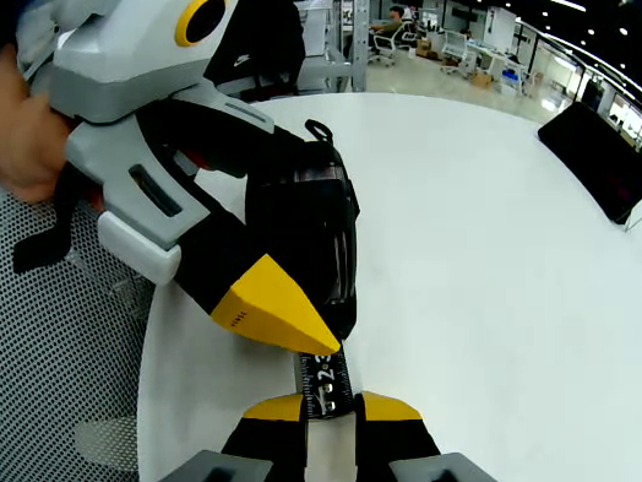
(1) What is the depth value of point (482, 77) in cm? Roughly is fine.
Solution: approx. 250 cm
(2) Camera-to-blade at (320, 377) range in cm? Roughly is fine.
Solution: approx. 11 cm
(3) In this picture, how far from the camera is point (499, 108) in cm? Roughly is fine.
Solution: approx. 209 cm
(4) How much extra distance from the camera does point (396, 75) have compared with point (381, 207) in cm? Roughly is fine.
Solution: approx. 232 cm
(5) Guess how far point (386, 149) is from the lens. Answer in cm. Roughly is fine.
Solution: approx. 26 cm
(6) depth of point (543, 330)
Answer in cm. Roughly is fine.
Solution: approx. 13 cm
